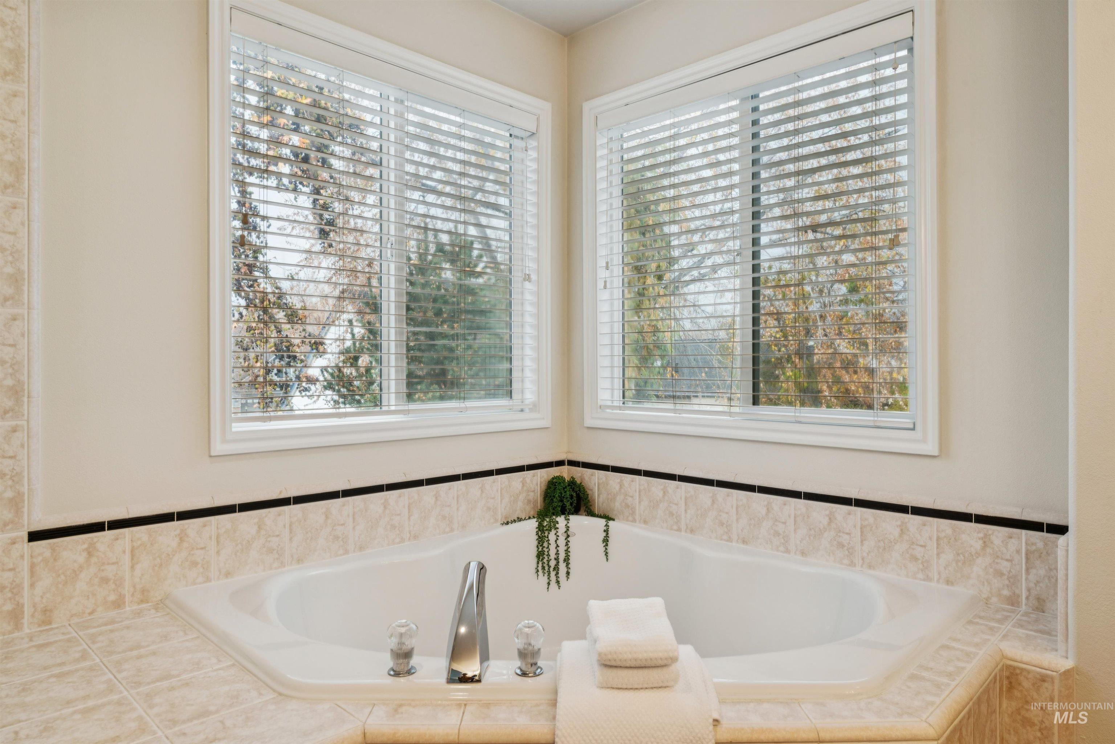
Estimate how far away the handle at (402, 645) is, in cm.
131.9
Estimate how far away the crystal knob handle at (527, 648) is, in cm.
131.9
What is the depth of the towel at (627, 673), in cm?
128.6
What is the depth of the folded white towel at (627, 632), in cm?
128.4
